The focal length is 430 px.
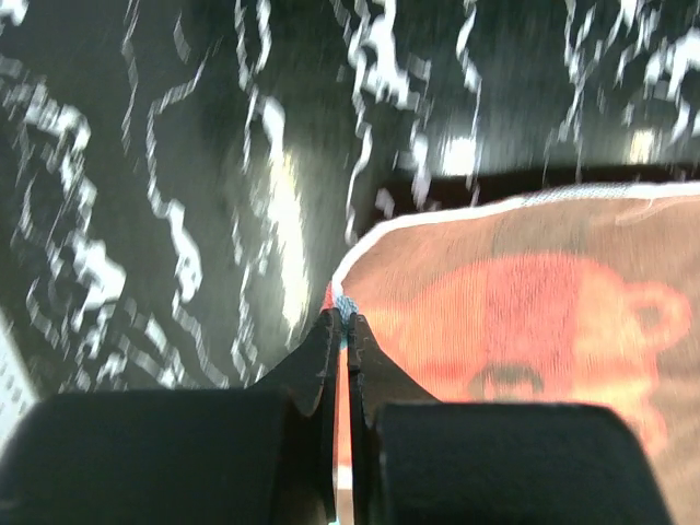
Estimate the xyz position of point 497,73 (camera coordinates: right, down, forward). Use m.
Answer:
(0.064, -0.085, 0.186)

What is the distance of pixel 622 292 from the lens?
217mm

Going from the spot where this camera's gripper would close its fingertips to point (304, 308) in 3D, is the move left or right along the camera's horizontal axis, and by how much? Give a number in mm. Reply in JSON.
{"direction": "left", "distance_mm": 24}

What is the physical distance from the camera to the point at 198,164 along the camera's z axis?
0.210 meters

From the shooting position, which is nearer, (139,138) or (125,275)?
(139,138)

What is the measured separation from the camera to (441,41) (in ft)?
0.599

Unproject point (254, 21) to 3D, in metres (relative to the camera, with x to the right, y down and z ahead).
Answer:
(-0.042, -0.107, 0.185)

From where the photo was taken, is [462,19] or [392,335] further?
[392,335]

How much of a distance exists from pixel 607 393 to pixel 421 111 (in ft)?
0.606

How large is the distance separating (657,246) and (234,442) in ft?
0.779

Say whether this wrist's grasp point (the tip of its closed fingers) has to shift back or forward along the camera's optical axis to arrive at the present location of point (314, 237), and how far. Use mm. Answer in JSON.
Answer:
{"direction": "forward", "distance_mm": 71}

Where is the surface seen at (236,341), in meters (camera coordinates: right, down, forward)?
(-0.067, 0.044, 0.248)

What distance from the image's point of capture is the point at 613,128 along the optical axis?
0.191 metres

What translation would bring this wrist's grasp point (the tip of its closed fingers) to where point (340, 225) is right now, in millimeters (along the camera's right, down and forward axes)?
(-4, -40, 68)

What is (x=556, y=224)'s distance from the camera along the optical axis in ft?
0.681

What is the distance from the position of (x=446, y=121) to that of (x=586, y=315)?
0.410 ft

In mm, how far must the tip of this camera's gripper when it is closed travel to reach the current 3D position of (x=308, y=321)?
94

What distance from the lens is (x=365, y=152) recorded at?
0.203 meters

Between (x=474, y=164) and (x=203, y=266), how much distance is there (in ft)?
0.489

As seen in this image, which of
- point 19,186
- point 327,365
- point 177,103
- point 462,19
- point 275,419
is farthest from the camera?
point 19,186

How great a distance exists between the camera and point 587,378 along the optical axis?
0.768 ft

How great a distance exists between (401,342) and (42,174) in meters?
0.207

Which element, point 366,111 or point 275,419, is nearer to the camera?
point 275,419

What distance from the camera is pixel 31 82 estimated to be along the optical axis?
20.1 centimetres

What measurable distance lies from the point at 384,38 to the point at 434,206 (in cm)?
7.9

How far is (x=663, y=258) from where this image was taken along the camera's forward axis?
0.208 meters

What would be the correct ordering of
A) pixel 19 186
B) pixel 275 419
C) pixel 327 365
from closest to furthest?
pixel 275 419 < pixel 327 365 < pixel 19 186
